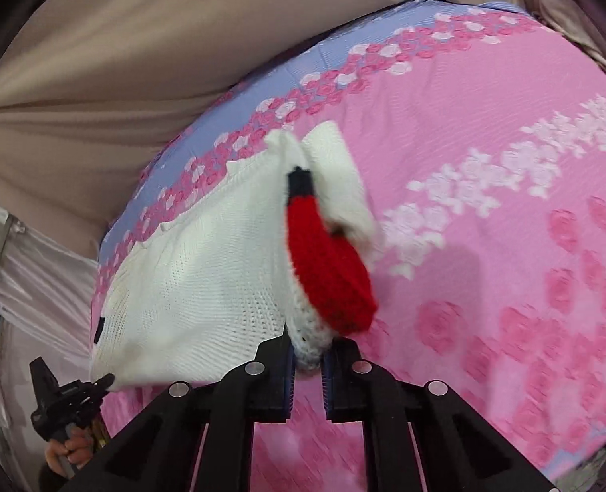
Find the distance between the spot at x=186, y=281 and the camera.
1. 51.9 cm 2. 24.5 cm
2. 24.5 cm

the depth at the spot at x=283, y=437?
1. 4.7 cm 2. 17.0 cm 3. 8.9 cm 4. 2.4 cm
2. 17.0 cm

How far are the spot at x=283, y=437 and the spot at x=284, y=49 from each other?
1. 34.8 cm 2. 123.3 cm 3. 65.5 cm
3. 65.5 cm

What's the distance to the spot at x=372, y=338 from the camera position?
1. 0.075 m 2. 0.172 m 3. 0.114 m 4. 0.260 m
2. 0.172 m

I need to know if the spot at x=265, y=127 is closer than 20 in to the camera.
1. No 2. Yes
2. Yes

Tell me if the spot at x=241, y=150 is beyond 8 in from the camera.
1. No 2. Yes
2. Yes

